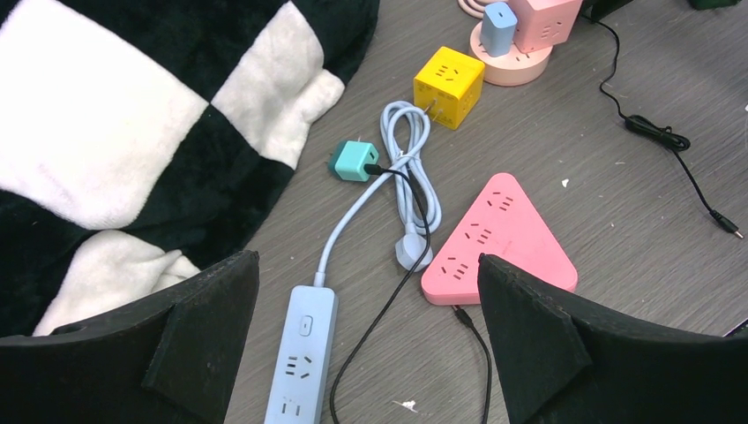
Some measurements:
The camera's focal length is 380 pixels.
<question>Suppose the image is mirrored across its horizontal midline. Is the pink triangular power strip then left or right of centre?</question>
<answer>right</answer>
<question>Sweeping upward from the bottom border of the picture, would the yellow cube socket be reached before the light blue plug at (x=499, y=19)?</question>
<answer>yes</answer>
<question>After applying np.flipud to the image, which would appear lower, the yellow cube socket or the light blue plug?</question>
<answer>the light blue plug</answer>
